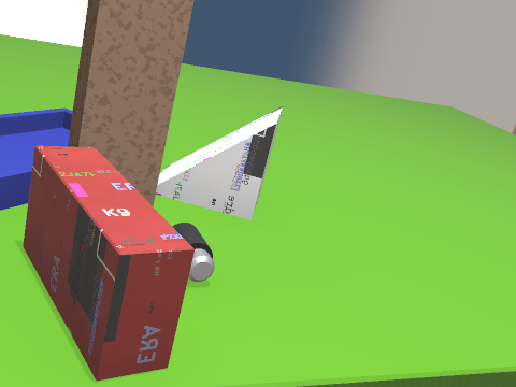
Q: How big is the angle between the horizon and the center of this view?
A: roughly 20°
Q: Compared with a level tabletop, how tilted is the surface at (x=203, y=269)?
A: roughly 90°
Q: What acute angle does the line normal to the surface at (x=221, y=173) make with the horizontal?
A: roughly 0°
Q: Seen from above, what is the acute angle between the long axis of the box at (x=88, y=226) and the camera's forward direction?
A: roughly 39°
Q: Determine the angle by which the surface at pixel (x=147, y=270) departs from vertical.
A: roughly 0°
